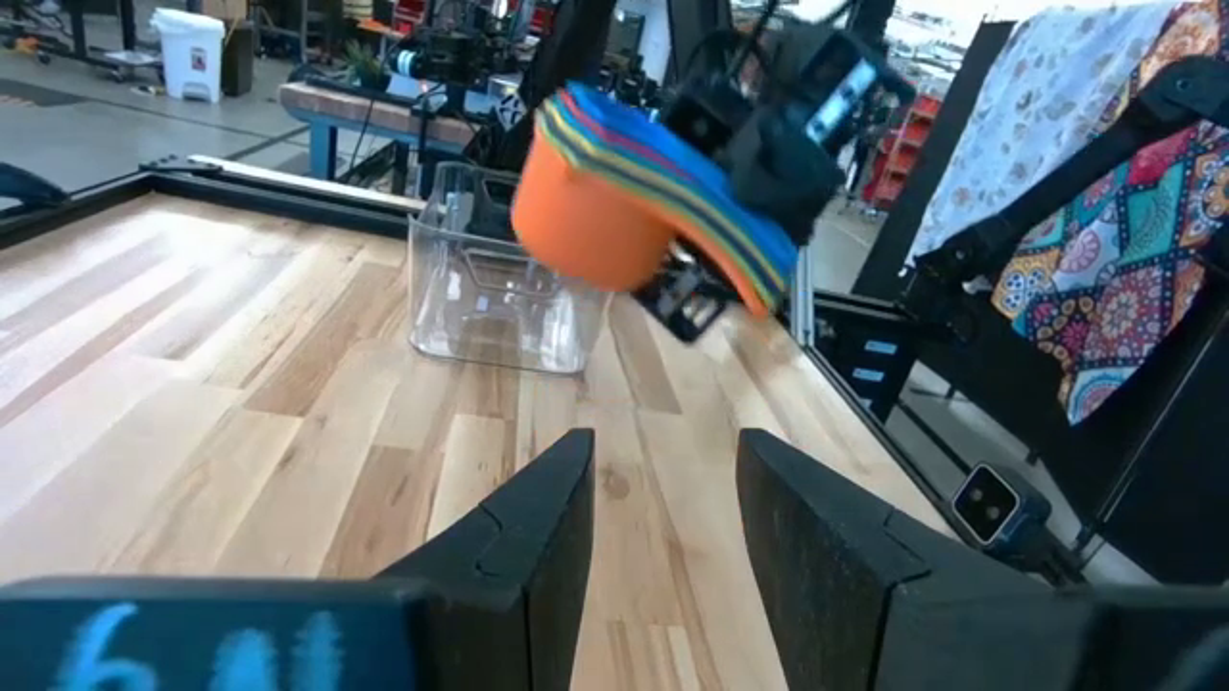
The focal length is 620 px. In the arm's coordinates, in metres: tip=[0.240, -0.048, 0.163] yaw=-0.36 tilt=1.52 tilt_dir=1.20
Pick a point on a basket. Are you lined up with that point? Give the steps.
Basket: at (496, 273)
Spot straight below the gripper: below the picture
Offset right in the picture ~ -0.088 m
Offset up in the picture ~ 0.367 m
Picture right, in the arm's axes = (cos(yaw), sin(yaw)) = (cos(-0.36), sin(-0.36)) = (0.936, -0.352)
Picture up, in the arm's axes = (-sin(yaw), cos(yaw)) = (0.352, 0.936)
Move = offset right * picture right + offset up * picture up = -0.088 * (0.936, -0.352) + 0.367 * (0.352, 0.936) = (0.047, 0.374) m
New position = tip + move = (0.240, -0.048) + (0.047, 0.374) = (0.287, 0.326) m
Distance to move = sqrt(0.047**2 + 0.374**2) = 0.377 m
Lined up (within 0.02 m)? 0.377 >= 0.02, so no
